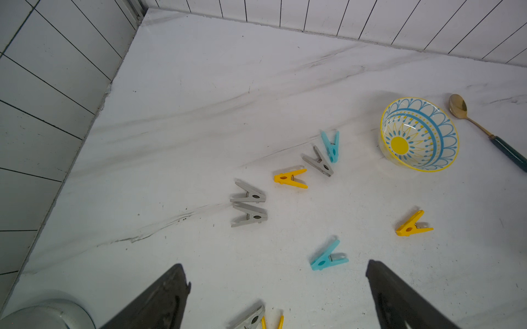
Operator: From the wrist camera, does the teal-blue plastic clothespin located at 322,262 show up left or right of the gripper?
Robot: right
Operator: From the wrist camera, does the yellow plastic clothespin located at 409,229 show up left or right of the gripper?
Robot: right
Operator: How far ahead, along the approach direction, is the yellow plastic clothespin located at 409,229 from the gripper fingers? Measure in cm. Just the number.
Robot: 15.5
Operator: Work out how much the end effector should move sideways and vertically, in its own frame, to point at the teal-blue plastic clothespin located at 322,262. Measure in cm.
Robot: 7.5 to the right, then 15.1 down
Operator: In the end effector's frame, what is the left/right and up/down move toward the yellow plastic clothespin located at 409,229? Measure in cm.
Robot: 21.7 to the right, then 12.8 down
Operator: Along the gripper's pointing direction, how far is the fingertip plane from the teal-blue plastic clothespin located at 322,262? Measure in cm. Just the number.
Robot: 11.8
